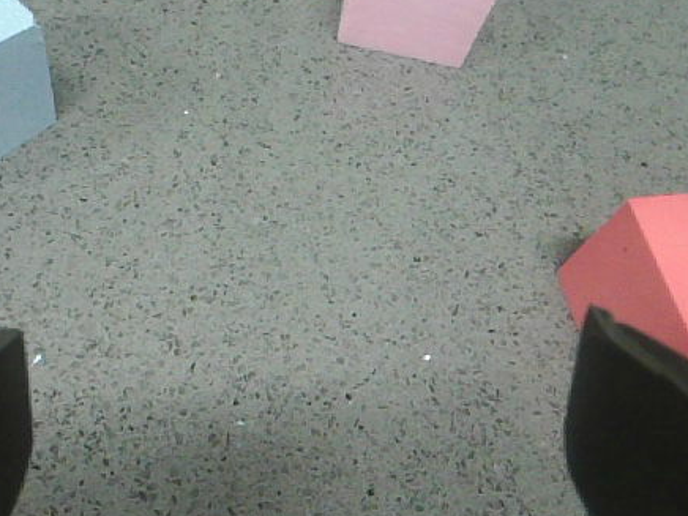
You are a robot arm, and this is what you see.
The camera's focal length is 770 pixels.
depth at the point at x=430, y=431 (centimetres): 29.0
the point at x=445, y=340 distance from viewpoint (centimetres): 30.8
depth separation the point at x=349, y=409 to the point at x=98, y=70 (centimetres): 4.6
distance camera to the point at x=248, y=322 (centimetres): 29.4
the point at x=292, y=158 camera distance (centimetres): 33.3
